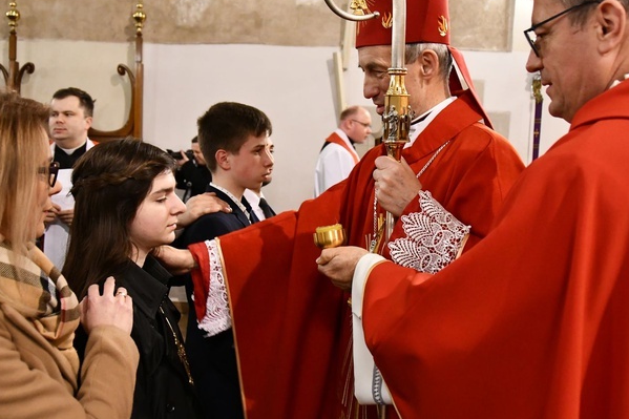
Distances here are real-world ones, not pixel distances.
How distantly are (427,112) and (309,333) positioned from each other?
78 centimetres

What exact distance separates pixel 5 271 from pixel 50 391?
9.1 inches

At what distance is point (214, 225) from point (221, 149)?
0.48 meters

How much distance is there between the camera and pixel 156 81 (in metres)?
7.30

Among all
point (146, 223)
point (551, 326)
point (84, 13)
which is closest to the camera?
point (551, 326)

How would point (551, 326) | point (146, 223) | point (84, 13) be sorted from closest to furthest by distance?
point (551, 326) → point (146, 223) → point (84, 13)

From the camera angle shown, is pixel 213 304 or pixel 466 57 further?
pixel 466 57

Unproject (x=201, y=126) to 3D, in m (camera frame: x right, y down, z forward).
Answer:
(-0.51, -0.37, 3.32)

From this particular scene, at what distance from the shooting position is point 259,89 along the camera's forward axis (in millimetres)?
7332

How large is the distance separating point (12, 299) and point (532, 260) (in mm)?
935

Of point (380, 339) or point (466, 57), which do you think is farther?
point (466, 57)

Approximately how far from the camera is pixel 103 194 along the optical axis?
203 cm

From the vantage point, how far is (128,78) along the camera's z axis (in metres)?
7.28

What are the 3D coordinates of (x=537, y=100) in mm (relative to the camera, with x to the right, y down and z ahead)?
(2160, -1060, 7154)

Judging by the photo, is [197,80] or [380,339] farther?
[197,80]

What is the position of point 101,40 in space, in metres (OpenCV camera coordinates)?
(-2.09, -1.66, 7.26)

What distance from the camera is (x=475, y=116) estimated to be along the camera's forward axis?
2151mm

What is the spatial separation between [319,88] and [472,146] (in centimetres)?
546

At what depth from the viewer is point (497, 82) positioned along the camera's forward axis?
7.41 metres

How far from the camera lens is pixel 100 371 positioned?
144 centimetres

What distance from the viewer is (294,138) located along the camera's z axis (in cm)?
739

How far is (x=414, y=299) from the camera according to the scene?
150 centimetres

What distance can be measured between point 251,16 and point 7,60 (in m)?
2.43
